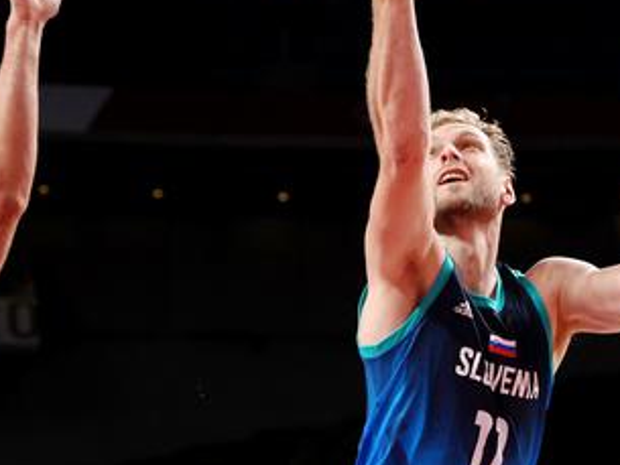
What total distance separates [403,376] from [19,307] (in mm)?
16277

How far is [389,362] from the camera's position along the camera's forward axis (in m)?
4.42

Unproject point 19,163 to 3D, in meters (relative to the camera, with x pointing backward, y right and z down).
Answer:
(-3.94, -0.62, -0.15)

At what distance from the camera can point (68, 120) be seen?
20.3 m

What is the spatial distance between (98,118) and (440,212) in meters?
16.0

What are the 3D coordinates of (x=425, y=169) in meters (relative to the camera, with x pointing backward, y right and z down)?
(-4.24, 0.27, -0.14)

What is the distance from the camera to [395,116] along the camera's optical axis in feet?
13.8

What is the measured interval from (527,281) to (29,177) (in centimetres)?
153

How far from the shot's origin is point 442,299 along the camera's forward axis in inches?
175

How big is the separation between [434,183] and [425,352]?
499mm

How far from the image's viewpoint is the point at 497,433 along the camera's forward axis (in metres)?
4.52

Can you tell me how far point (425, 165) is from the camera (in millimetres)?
4242

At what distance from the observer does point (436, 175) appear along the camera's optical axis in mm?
4677

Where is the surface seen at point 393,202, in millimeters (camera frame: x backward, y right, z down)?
(-4248, 192, -70)

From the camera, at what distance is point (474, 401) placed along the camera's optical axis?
4.47m

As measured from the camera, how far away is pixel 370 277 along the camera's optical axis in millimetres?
4430
